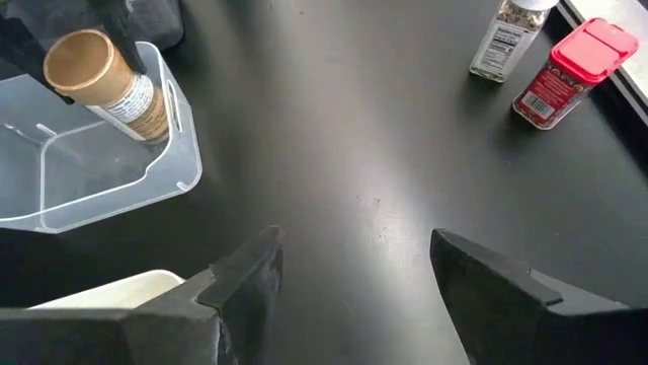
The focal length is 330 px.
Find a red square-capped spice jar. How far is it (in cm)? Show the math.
Position in the image: (590, 54)
Endpoints: (552, 48), (589, 90)
Span in pixels = sqrt((589 - 552)^2 + (90 - 48)^2) = 56 px
Real span ≈ 4.8 cm
Depth = focal length * real span / span in pixels = 330 * 4.8 / 56 = 28.3 cm
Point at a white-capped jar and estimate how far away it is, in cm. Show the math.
Position in the image: (520, 16)
Endpoints: (491, 21), (528, 45)
Span in pixels = sqrt((528 - 491)^2 + (45 - 21)^2) = 44 px
Real span ≈ 4.3 cm
Depth = focal length * real span / span in pixels = 330 * 4.3 / 44 = 32.2 cm
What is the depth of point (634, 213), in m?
0.310
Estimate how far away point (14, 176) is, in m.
0.339
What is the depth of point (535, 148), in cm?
34.1
